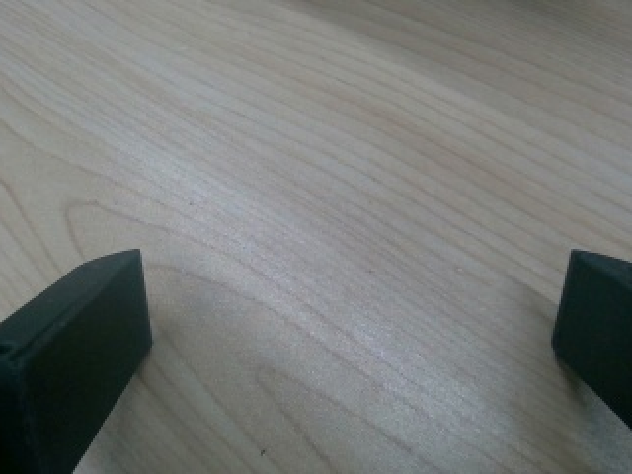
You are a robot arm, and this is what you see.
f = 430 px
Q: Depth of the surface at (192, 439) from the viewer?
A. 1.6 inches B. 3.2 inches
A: B. 3.2 inches
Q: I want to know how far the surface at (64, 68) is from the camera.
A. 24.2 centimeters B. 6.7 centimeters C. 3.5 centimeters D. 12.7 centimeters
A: D. 12.7 centimeters
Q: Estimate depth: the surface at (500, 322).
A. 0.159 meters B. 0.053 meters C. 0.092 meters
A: C. 0.092 meters
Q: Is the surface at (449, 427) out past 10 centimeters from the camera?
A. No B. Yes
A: A. No
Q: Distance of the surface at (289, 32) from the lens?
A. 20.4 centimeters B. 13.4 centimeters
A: B. 13.4 centimeters
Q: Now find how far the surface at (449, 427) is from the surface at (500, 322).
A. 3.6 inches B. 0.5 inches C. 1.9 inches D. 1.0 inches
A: D. 1.0 inches
